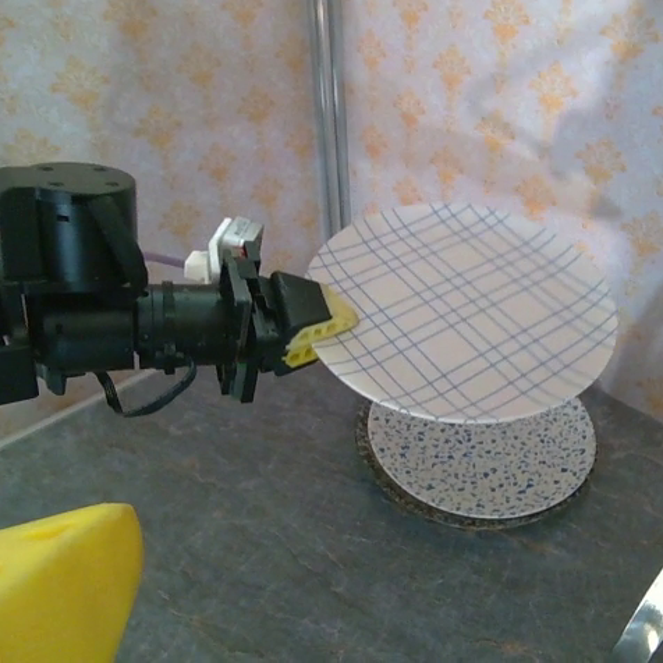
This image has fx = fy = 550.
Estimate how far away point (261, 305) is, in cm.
37.4
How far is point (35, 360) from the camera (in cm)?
30.6
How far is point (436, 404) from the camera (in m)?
0.37
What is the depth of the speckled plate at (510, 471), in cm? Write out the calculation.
Physical size: about 22.9 cm
Opposite edges: (378, 464), (594, 460)
Apparent size = sqrt((594 - 378)^2 + (464 - 460)^2) = 216 px
Distance from the camera = focal length * physical size / apparent size = 550 * 22.9 / 216 = 58.3 cm
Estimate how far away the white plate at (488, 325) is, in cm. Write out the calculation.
Physical size: about 20.1 cm
Opposite edges: (358, 314), (616, 314)
Apparent size = 616 - 358 = 258 px
Distance from the camera = focal length * physical size / apparent size = 550 * 20.1 / 258 = 42.8 cm
